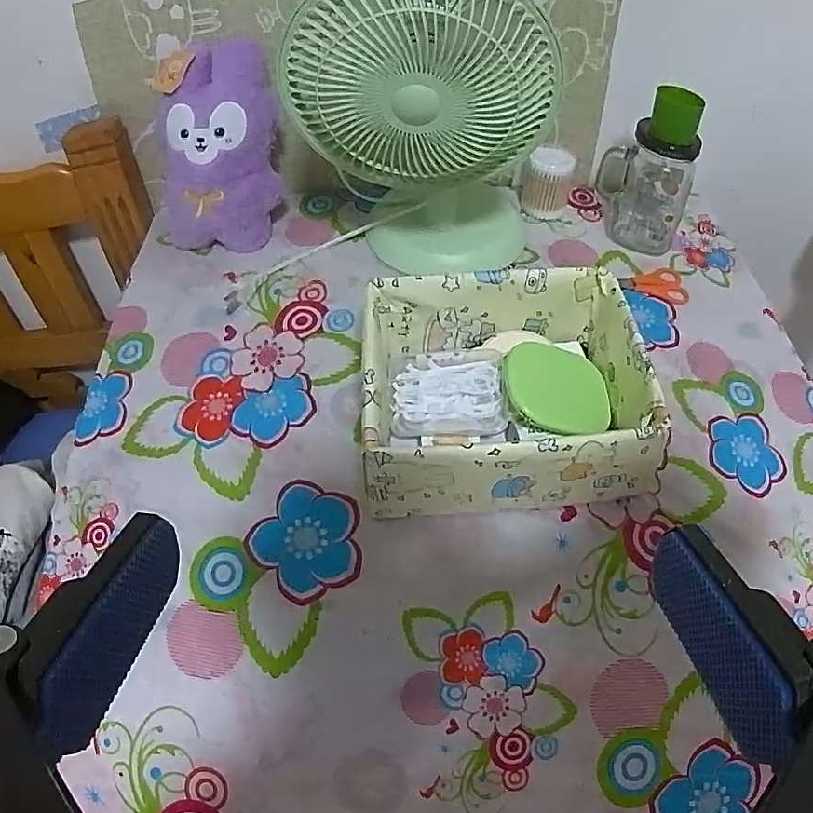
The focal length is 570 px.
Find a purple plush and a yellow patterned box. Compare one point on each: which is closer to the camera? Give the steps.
Purple plush: at (222, 190), depth ≈ 54.8 cm
Yellow patterned box: at (450, 312), depth ≈ 44.5 cm
Comparison: 44.5 < 54.8
Closer to the camera: yellow patterned box
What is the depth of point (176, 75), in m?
0.506
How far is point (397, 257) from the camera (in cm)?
58.3
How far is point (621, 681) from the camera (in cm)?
32.2
